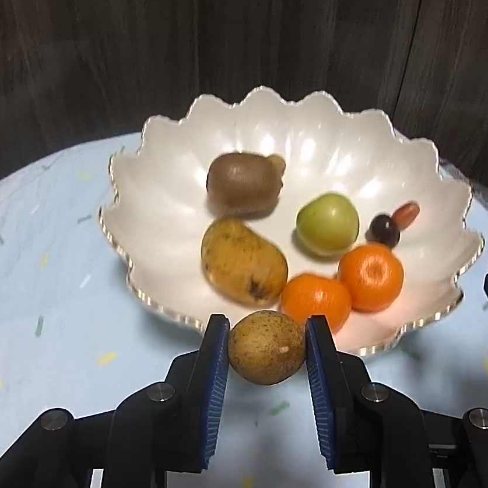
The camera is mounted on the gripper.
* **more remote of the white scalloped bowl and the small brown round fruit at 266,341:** the white scalloped bowl
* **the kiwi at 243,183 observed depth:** 10.9 inches
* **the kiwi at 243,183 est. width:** 2.4 inches
